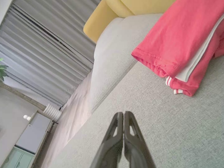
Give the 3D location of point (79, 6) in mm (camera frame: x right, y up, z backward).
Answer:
(-660, 1577, -3413)

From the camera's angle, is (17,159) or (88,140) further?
(17,159)

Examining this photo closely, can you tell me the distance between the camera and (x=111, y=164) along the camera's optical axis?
63 mm

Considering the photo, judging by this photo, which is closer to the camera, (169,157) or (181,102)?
(169,157)

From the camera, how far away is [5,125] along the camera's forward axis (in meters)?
2.734

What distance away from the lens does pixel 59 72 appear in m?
3.897

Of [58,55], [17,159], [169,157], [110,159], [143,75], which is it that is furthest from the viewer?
[58,55]

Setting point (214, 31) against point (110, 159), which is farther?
point (214, 31)

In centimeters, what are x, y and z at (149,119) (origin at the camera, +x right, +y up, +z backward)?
(5.6, -5.3, -22.4)

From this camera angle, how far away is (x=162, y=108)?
21.5 cm

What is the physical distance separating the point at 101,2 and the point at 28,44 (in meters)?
1.997

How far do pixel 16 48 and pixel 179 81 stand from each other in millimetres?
4147

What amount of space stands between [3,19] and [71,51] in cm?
145.6

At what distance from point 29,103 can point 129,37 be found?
3.300 metres

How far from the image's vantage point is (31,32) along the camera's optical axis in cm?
353.7

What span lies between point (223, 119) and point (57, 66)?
398.1 cm

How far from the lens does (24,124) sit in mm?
3002

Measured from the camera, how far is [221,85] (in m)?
0.166

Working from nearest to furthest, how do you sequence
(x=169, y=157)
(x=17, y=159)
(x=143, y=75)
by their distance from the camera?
(x=169, y=157), (x=143, y=75), (x=17, y=159)

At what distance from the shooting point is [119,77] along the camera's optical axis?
2.065 ft

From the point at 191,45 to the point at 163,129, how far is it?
0.364ft

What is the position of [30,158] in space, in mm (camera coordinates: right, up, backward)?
(-1190, -1088, -2170)

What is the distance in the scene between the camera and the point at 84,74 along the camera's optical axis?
3.945 metres
